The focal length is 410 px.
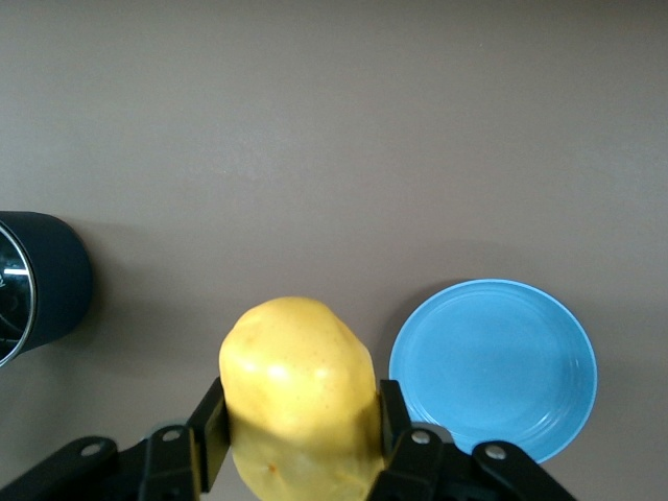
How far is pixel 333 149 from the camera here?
0.423 m

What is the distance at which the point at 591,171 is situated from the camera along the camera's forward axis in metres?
0.390

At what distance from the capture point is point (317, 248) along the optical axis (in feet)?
1.425

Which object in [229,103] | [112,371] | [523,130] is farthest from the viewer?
[112,371]

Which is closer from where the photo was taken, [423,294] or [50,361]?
[423,294]

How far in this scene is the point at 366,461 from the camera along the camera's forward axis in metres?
0.130

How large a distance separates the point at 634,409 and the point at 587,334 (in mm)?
89

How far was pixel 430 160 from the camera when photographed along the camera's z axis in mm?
410

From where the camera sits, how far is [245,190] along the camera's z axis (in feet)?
1.442

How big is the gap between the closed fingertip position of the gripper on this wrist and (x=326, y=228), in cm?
28.1

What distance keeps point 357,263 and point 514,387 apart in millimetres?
205

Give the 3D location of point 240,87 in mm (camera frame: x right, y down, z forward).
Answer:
(-103, -177, 430)

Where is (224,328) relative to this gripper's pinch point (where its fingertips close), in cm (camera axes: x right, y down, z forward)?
(-11.6, 2.7, 29.4)

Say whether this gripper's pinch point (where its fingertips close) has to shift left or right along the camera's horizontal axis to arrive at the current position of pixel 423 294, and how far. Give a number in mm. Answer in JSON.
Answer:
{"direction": "right", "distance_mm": 101}

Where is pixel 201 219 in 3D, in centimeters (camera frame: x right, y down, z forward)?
(-15.0, -3.6, 45.0)

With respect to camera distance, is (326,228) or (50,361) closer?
(326,228)

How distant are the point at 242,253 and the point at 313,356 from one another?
335 millimetres

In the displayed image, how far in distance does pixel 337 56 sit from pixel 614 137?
11.11 inches

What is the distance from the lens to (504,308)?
40.6 cm

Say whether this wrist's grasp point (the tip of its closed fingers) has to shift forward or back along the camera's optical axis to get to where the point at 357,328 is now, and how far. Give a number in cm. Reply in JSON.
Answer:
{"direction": "forward", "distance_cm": 27.2}

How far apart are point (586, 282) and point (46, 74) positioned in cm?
63.0

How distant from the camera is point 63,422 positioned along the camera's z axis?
49.7cm

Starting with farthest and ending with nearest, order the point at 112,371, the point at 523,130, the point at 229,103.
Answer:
the point at 112,371, the point at 229,103, the point at 523,130

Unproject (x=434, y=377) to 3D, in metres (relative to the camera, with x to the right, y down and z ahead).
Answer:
(0.102, 0.130, 0.420)

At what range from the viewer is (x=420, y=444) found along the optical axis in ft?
0.364

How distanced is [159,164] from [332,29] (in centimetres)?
23.7

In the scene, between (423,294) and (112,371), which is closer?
(423,294)
